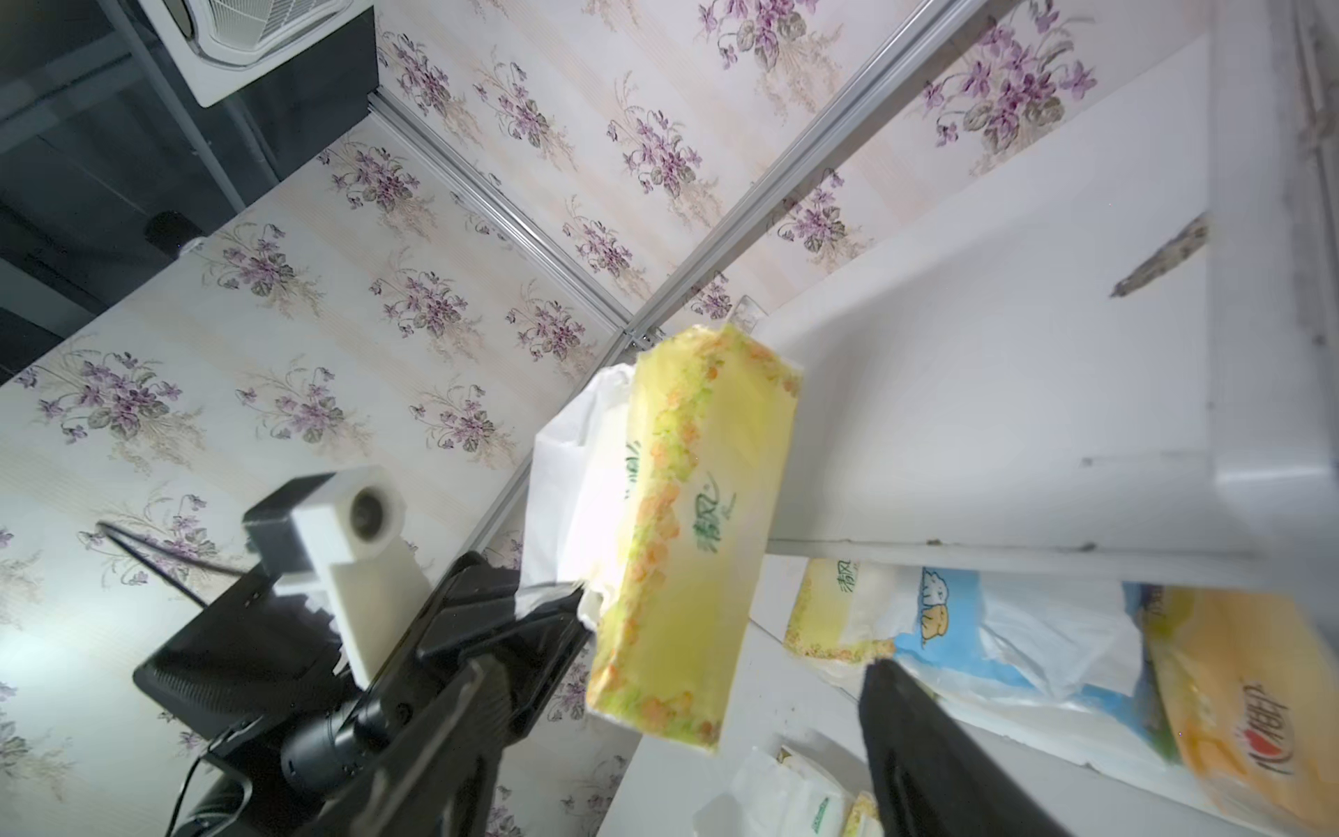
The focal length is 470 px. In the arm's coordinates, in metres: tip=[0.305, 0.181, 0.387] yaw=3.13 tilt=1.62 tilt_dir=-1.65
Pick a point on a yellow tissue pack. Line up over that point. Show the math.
Yellow tissue pack: pixel (713, 385)
Going straight down, the gripper lands at: (846, 799)
Gap right in the image ~ 0.032 m (measured parallel to the ground, though from here the point appears left of the landing spot)
Gap up in the image ~ 0.083 m
Image right, in the arm's axes = (cos(yaw), sin(yaw)) = (cos(3.13), sin(3.13)) = (-1.000, 0.012)
Image up, in the arm's axes = (-sin(yaw), cos(yaw)) = (-0.012, -1.000)
Move = gap right * image right + gap up * image up = 0.032 * (-1.000, 0.012) + 0.083 * (-0.012, -1.000) = (-0.033, -0.083) m
New position = tip + move = (0.305, 0.181) + (-0.033, -0.083) = (0.272, 0.098) m
Distance to move = sqrt((-0.033)**2 + (-0.083)**2) = 0.089 m
Lined up already (within 0.02 m)? 0.089 >= 0.02, so no
